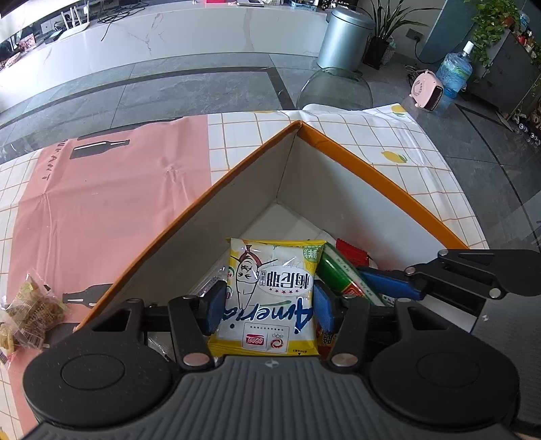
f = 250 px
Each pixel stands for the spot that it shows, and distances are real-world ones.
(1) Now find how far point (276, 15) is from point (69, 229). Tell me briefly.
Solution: Around 1460 mm.
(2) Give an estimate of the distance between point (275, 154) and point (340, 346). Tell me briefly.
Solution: Estimated: 157 mm.
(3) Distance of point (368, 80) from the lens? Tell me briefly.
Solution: Point (368, 80) sits about 1308 mm away.
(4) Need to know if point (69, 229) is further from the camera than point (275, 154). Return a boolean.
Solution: True
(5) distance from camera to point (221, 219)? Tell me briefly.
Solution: Point (221, 219) sits about 181 mm away.
